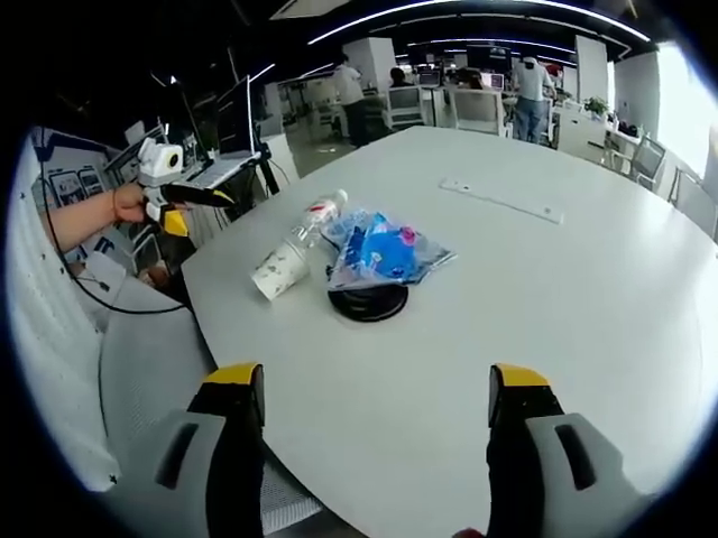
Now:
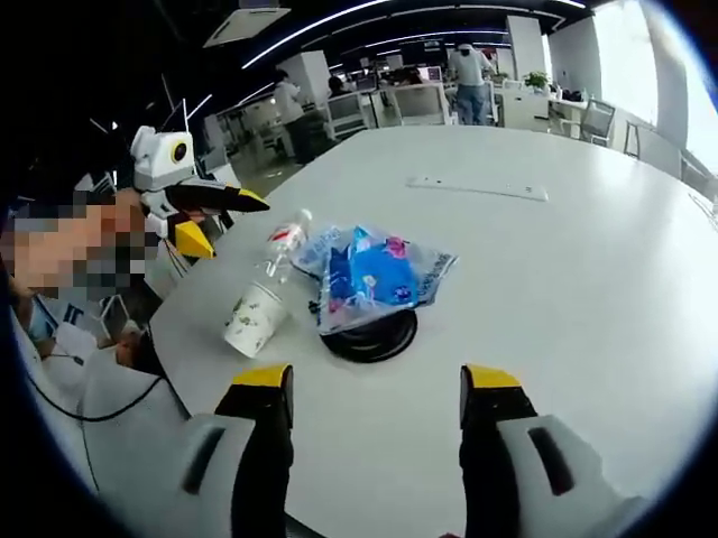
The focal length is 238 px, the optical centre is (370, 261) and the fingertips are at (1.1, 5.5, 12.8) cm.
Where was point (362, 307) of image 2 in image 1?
[361, 274]
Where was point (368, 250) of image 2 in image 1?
[383, 233]
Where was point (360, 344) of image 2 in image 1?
[357, 305]
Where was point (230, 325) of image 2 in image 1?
[259, 269]
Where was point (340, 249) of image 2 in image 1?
[362, 228]
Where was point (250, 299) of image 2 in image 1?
[280, 253]
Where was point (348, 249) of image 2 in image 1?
[367, 229]
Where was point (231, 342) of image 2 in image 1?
[257, 283]
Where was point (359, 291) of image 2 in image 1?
[362, 261]
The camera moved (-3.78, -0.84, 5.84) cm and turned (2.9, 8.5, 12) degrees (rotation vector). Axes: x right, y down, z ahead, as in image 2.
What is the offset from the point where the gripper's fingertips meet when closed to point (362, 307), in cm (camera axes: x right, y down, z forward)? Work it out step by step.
In image 1: (361, 274)
Lens distortion: small
Without the rotation = (361, 274) rotated by (-2.9, -8.5, -12) degrees = (330, 292)
Shift in x = 330 - 362 = -32 px
Pixels from centre = 330 - 370 = -40 px
Depth = (focal length * move right - pixels from centre * move ahead) / shift = (238 * (-3.78) - (-40) * 5.84) / (-32) = (-899.64 - (-233.6)) / (-32) = -666.04 / (-32) = 20.8 cm
Right of the camera ~ -0.8 cm
Down from the camera ~ 4.2 cm
From the fingertips = (right, down, depth) - fingertips = (-0.8, 4.2, 20.8) - (1.1, 5.5, 12.8) = (-1.9, -1.3, 8.0) cm
Between the fingers? no
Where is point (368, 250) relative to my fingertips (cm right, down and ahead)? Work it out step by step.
In image 1: (383, 233)
Lens distortion: small
Without the rotation = (383, 233) rotated by (-2.9, -8.5, -12) degrees = (343, 247)
Shift in x = 343 - 368 = -25 px
Pixels from centre = 343 - 370 = -27 px
Depth = (focal length * move right - pixels from centre * move ahead) / shift = (238 * (-3.78) - (-27) * 5.84) / (-25) = (-899.64 - (-157.68)) / (-25) = -741.96 / (-25) = 29.7 cm
Right of the camera = (x - centre x) * depth / focal length = (368 - 370) * 29.7 / 238 = -0.2 cm
Down from the camera = (y - centre y) * depth / focal length = (250 - 261) * 29.7 / 238 = -1.4 cm
From the fingertips = (right, down, depth) - fingertips = (-0.2, -1.4, 29.7) - (1.1, 5.5, 12.8) = (-1.3, -6.9, 16.9) cm
Between the fingers? no
